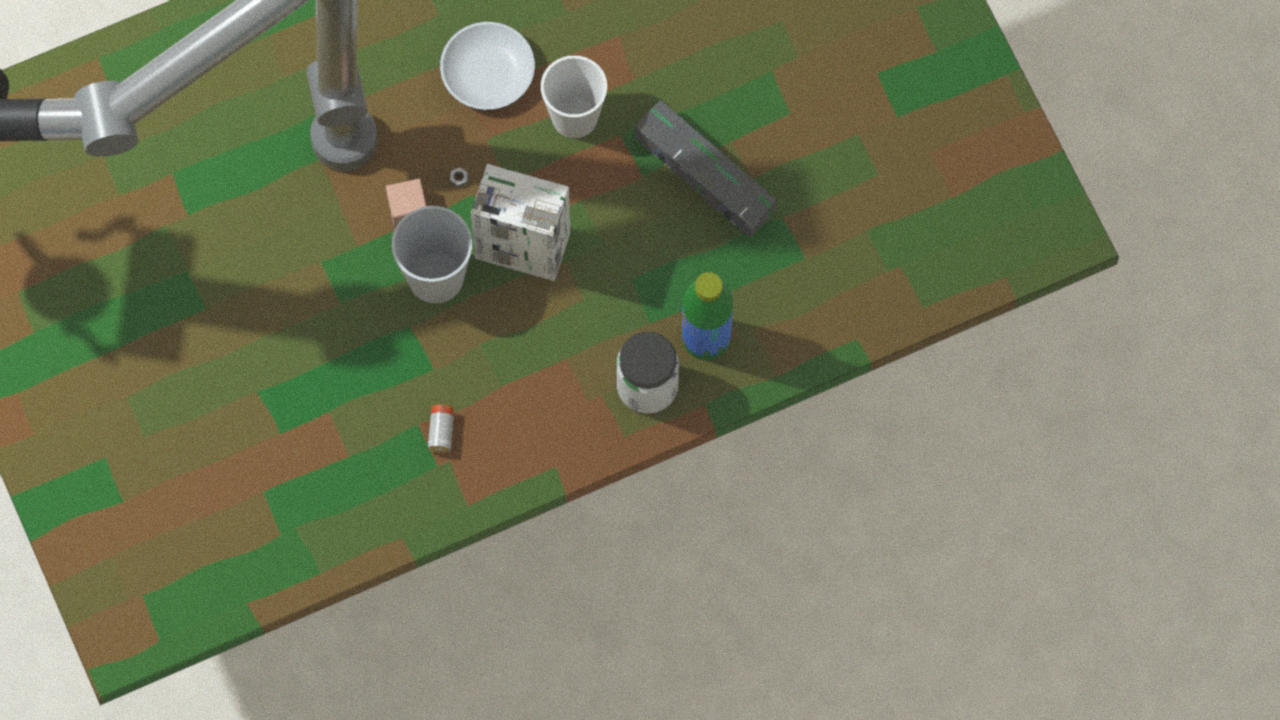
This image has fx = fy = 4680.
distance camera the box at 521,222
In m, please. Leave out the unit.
5.28

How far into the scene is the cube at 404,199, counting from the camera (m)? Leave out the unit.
5.41

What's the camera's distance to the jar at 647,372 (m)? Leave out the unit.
5.28

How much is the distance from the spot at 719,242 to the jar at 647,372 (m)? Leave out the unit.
0.23

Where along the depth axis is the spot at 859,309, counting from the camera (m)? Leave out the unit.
5.41

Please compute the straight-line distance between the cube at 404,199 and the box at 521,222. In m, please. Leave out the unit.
0.19

